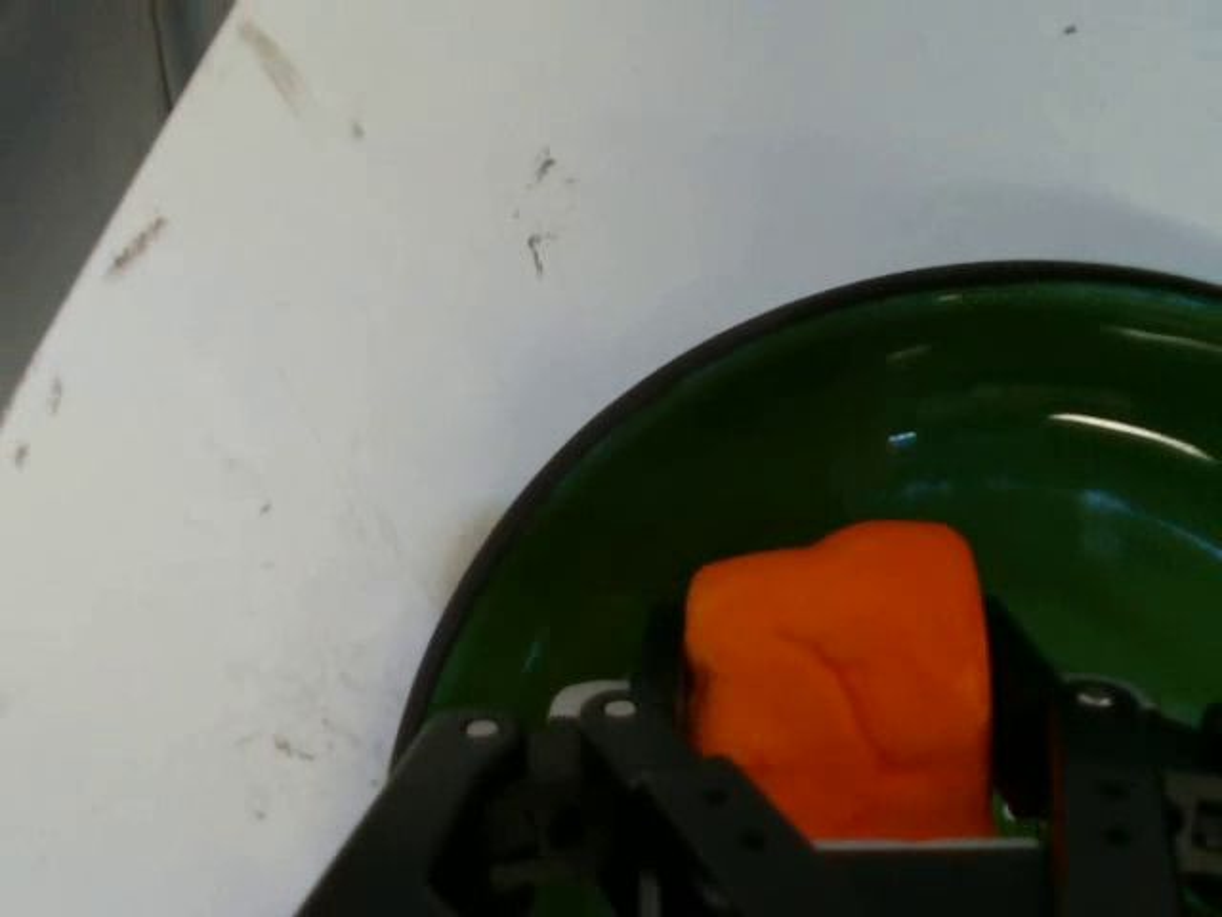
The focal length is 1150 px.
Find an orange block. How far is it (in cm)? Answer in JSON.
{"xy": [837, 650], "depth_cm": 15.9}
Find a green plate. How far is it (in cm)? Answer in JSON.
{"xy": [1028, 405], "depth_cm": 22.4}
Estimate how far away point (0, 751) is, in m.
0.261
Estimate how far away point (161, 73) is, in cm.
54.0
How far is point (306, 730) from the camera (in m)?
0.250
